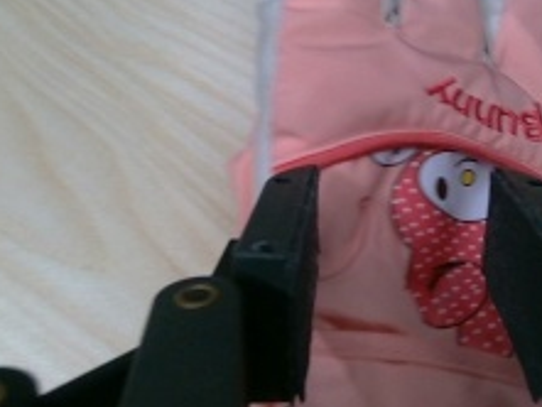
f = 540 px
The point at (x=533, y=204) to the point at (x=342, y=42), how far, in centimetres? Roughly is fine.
7 cm
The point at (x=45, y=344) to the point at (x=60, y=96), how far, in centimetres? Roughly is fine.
8 cm
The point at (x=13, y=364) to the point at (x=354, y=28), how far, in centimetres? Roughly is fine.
13 cm
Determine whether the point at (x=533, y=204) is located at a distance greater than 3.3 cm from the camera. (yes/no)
Yes
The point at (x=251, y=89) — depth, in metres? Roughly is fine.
0.18 m
